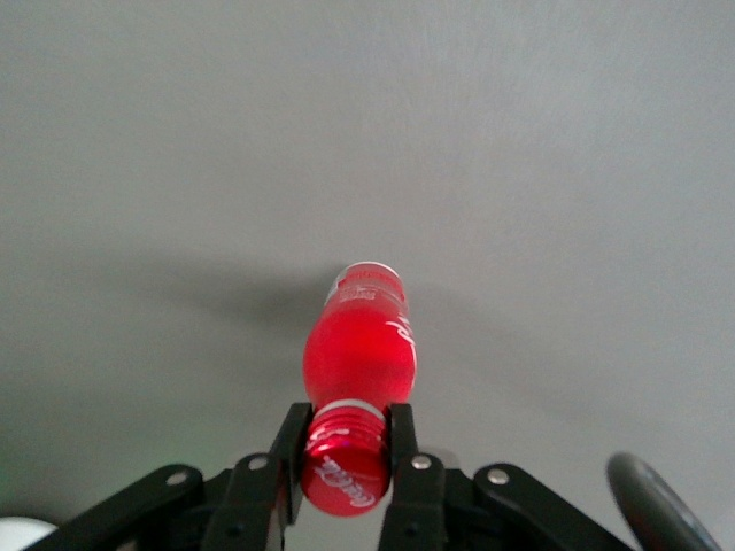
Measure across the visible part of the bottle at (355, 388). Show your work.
Actual size ≈ 4.1 cm
Edges: (306, 388), (411, 390)
Size in pixels = √((411 - 306)² + (390 - 388)²) = 105 px
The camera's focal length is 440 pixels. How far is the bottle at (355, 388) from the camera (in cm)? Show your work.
Depth = focal length · actual size / size in pixels = 440 · 4.1 / 105 = 17.2 cm
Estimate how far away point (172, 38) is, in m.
0.316
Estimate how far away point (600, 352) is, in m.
0.382
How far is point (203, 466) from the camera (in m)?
0.405
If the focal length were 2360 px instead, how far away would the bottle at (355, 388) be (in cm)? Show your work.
Depth = focal length · actual size / size in pixels = 2360 · 4.1 / 105 = 92.2 cm
